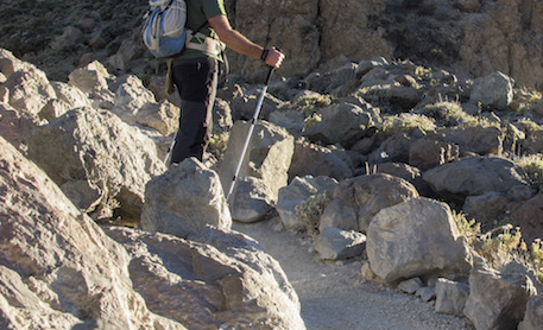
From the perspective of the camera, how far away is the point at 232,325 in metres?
3.08

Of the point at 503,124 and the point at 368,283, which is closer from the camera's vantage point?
the point at 368,283

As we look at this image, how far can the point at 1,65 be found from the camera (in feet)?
29.1

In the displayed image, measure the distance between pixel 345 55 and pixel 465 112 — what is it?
11.4m

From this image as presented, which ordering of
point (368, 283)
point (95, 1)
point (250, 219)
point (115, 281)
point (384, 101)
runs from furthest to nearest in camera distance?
1. point (95, 1)
2. point (384, 101)
3. point (250, 219)
4. point (368, 283)
5. point (115, 281)

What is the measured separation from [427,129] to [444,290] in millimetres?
6036

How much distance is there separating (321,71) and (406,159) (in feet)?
45.9

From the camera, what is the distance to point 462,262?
567cm

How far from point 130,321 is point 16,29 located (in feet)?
101

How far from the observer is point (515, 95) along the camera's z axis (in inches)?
650

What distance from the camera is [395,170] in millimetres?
8340

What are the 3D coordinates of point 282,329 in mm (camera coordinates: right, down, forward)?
(49, 638, 3193)

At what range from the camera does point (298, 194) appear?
771 centimetres

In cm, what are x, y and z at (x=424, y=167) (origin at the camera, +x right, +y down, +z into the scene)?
(179, 4, 930)

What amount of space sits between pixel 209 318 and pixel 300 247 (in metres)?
3.86

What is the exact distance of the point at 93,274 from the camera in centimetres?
264

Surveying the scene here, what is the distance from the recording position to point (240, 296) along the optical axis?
10.5ft

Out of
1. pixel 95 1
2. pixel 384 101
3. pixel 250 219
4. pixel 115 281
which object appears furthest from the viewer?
pixel 95 1

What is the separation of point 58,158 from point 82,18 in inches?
1073

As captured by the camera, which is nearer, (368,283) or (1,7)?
(368,283)

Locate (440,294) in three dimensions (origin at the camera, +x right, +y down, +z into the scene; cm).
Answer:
(111, 86, 526)

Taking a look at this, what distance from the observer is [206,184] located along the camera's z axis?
469cm

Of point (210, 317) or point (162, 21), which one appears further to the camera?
point (162, 21)
